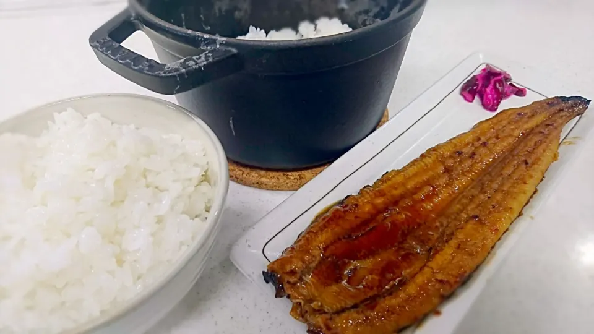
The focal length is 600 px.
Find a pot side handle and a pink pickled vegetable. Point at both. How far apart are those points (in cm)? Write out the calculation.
Pot side handle: pixel (154, 68), depth ≈ 33.3 cm
Pink pickled vegetable: pixel (490, 88), depth ≈ 46.2 cm
Difference across the image ≈ 22.8 cm
Depth difference = 46.2 - 33.3 = 12.9 cm
Straight-line distance = √(difference across the image² + depth difference²) = √(22.8² + 12.9²) = 26.2 cm
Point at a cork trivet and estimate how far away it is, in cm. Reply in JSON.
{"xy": [278, 176], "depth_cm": 41.5}
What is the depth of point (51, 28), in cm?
61.7
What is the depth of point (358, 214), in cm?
35.3
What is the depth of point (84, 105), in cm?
36.9
